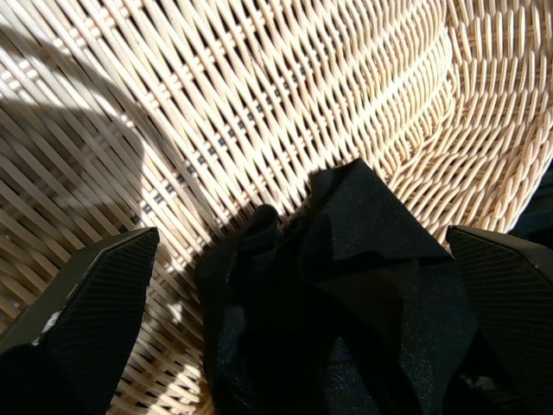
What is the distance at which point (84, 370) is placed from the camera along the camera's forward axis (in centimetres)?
7.3

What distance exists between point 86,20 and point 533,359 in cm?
14.5

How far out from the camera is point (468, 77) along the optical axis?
0.202 m

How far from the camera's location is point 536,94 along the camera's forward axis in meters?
0.183

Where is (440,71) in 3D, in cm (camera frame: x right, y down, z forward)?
(9.9, -8.2, 20.3)

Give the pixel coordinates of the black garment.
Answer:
(346, 294)

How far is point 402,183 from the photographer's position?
19.4cm

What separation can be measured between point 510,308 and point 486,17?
0.565 ft

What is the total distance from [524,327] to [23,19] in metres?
0.147

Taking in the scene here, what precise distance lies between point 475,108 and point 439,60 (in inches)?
1.43

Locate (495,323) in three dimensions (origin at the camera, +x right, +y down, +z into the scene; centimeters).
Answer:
(5.6, 3.0, 8.6)

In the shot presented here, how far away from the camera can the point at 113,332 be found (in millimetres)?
83

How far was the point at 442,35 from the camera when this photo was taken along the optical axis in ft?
0.644

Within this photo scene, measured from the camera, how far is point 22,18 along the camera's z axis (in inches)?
3.51

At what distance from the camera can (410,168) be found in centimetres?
19.8
